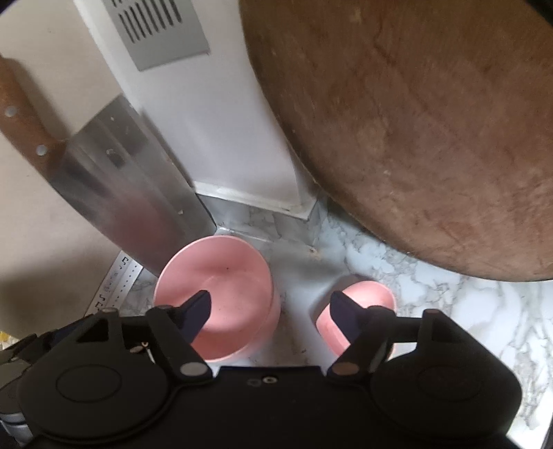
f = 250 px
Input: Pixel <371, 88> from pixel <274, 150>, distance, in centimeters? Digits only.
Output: 9.8
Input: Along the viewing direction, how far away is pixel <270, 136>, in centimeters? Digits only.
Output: 17.4
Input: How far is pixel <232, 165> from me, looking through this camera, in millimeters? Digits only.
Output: 222
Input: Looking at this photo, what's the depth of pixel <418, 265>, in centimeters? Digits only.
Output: 22.7
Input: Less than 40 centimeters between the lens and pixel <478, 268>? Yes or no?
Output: Yes
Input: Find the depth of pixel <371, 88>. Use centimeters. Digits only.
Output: 9.5
